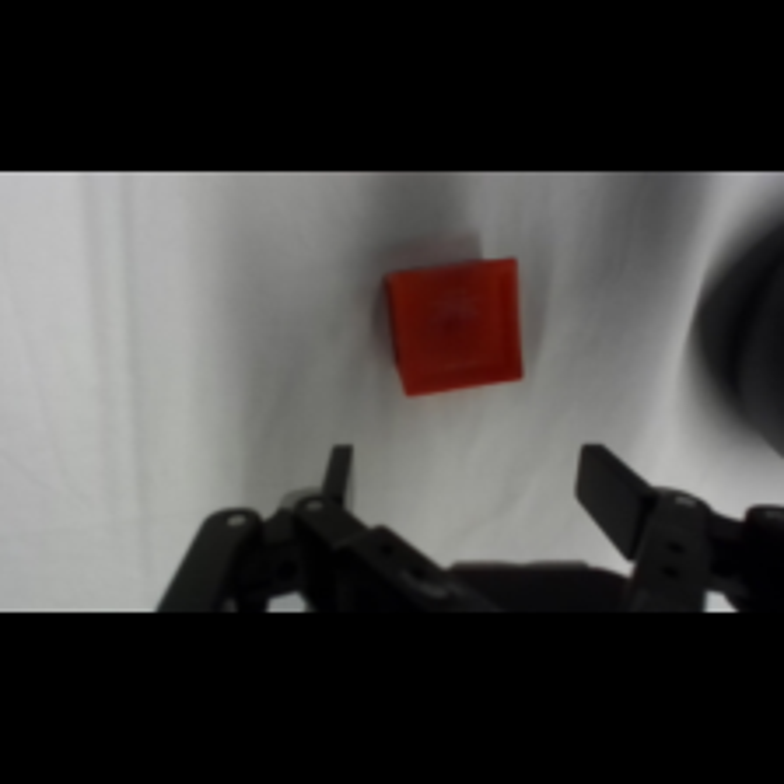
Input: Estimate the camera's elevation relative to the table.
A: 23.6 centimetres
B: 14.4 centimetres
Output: A
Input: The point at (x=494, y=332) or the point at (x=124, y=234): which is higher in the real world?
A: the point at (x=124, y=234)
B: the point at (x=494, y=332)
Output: B
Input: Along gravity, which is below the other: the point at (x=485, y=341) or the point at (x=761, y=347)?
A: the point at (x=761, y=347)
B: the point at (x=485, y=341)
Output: A
